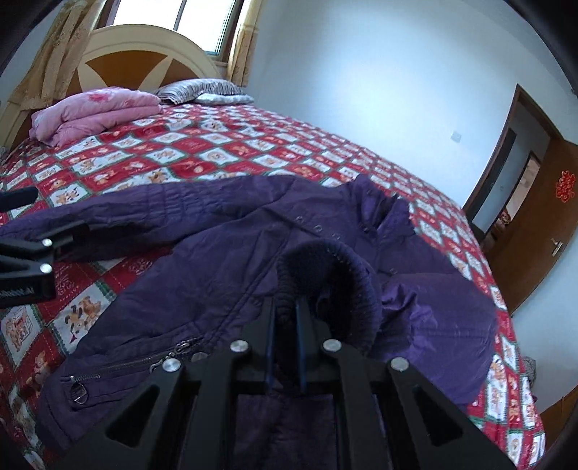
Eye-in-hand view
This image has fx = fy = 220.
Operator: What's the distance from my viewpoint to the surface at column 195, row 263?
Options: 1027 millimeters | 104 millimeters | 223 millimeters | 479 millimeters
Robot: 223 millimeters
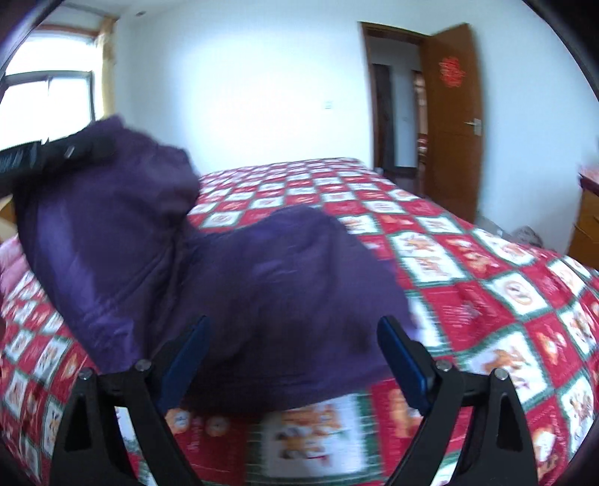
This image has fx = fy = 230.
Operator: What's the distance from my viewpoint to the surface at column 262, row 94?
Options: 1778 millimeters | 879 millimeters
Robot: 1778 millimeters
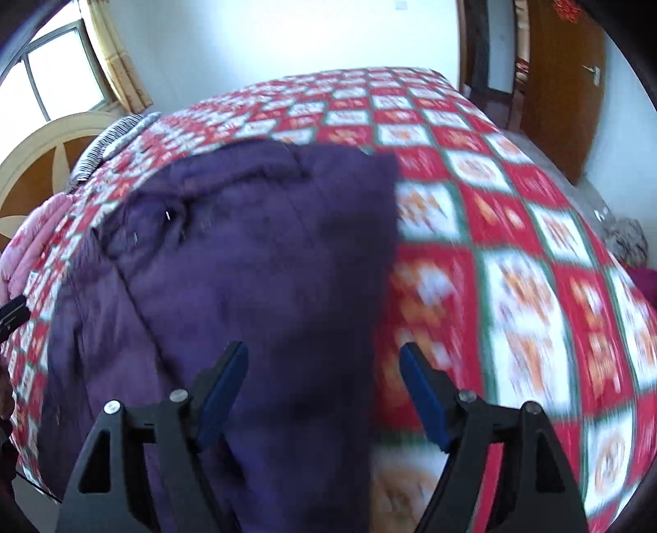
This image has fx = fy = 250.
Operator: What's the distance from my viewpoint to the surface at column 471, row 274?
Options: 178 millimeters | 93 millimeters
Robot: 178 millimeters
